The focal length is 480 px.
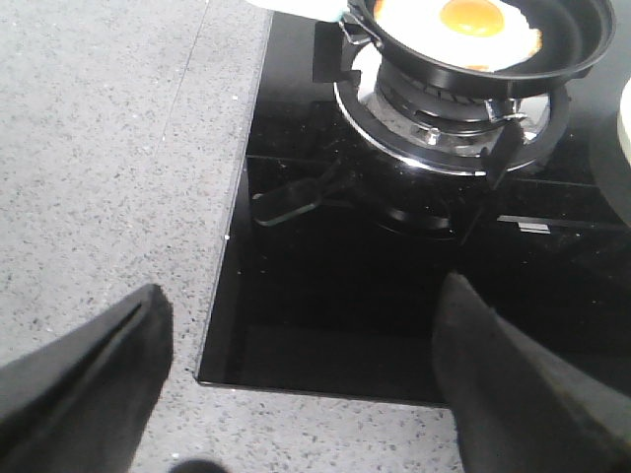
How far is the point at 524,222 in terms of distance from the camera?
12.38 inches

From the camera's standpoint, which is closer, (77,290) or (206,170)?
(77,290)

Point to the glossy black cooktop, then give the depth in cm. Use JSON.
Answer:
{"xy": [334, 305], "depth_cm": 27.3}

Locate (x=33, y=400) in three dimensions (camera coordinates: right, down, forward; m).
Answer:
(-0.037, 0.025, 0.064)

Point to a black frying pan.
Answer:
(562, 61)

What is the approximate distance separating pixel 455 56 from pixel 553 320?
0.167 metres

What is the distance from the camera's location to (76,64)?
1.262 ft

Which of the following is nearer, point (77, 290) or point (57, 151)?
point (77, 290)

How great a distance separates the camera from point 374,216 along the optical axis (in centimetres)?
31.0

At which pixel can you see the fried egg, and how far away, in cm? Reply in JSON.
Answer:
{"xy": [464, 26], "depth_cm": 31.5}

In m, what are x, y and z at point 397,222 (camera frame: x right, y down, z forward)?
(0.052, 0.005, 0.309)

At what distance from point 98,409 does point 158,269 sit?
0.698 ft

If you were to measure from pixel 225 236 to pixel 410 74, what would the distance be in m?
0.150

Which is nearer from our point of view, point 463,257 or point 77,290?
point 77,290

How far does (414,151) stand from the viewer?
0.332 metres

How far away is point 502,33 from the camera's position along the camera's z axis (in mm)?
316

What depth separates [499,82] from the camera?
27.1 centimetres

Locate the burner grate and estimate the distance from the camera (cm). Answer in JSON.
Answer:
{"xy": [444, 123], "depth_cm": 34.2}

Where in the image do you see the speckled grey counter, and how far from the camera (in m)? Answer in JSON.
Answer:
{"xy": [109, 159], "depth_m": 0.330}

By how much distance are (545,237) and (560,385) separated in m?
0.260

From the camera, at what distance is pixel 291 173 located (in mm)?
327

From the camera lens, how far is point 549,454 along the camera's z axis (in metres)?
0.071
